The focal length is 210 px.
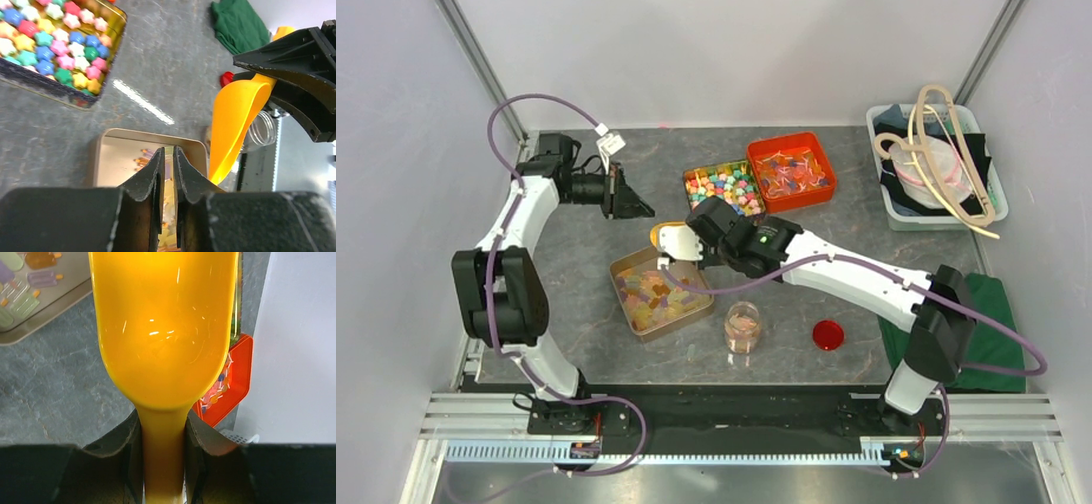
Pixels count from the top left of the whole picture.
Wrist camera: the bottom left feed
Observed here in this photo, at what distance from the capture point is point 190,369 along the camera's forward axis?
3.71 inches

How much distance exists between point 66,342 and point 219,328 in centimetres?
22.7

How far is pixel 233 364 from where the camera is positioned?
53.2 cm

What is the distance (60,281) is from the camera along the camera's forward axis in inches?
8.98

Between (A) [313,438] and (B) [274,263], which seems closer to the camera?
(B) [274,263]

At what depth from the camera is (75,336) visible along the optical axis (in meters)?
0.26

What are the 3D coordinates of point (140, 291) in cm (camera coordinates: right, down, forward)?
(-1.1, -3.7, 8.7)

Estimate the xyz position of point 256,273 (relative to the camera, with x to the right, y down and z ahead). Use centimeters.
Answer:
(20.5, -24.0, 46.6)

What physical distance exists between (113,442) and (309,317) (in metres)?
0.54

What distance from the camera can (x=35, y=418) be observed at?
27.2cm

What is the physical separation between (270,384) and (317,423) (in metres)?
0.15

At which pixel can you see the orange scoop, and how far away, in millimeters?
[163, 331], 92 millimeters

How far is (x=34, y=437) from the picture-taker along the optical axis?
0.28m

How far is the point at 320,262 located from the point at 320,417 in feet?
1.18

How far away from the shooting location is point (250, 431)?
0.71m

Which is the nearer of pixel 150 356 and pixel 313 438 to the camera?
pixel 150 356

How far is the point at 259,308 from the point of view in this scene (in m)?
0.53

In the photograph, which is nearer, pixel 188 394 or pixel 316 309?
pixel 188 394
